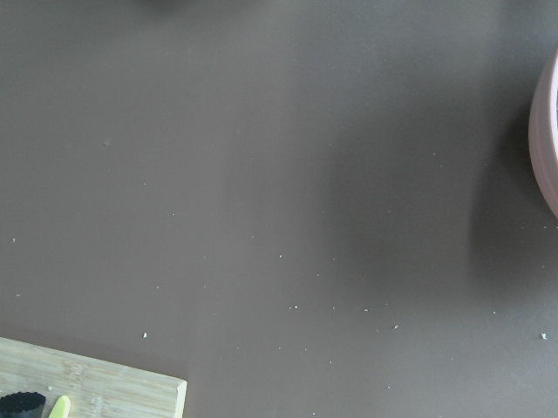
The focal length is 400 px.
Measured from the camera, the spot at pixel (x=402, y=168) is 300 millimetres away.
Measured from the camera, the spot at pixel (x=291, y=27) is 319 millimetres away.
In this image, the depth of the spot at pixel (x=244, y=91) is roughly 322 millimetres.
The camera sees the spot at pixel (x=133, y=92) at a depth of 336 millimetres.
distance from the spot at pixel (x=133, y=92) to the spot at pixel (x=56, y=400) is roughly 252 millimetres
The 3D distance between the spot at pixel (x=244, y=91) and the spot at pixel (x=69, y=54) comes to 160 millimetres.
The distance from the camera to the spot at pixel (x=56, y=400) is 311 millimetres.
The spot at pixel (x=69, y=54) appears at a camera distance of 347 millimetres.
